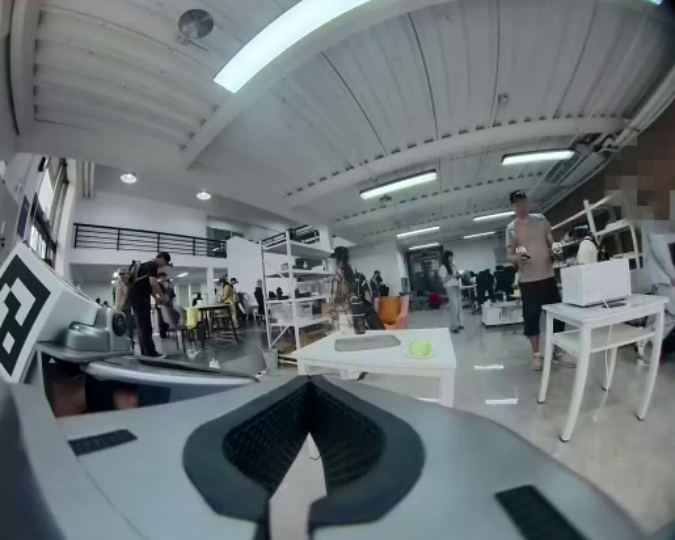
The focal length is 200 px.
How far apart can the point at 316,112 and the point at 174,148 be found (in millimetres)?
1730

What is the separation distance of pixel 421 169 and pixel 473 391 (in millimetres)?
3278

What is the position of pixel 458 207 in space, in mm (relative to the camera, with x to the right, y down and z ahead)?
(3265, -1677, 4907)

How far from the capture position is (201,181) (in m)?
2.18

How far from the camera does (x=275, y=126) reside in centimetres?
188.4

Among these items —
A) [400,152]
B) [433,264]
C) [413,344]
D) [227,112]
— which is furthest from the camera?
[433,264]

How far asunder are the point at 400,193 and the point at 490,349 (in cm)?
328.2

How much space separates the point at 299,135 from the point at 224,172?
125.5 cm

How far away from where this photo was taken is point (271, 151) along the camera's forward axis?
7.515ft

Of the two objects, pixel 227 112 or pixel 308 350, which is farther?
pixel 227 112

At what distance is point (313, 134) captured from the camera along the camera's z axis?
2123 millimetres

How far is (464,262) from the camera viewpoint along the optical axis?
19.508 feet

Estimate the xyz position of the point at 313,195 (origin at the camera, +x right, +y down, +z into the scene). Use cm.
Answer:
(-38.8, -128.0, 328.3)

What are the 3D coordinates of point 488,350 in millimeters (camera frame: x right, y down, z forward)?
(2182, 1110, 2393)

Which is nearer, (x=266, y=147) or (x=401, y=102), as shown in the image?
(x=401, y=102)

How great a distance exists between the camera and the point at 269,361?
2580 mm

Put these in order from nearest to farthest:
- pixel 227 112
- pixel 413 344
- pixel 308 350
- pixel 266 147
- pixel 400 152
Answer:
pixel 413 344 → pixel 308 350 → pixel 227 112 → pixel 266 147 → pixel 400 152

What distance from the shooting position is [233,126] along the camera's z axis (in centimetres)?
172.2

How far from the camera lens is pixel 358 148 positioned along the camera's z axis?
8.244 ft

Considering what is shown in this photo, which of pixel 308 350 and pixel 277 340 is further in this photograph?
pixel 277 340

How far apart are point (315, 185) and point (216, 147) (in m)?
1.69

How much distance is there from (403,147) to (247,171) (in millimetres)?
2262

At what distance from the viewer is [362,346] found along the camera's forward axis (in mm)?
1044
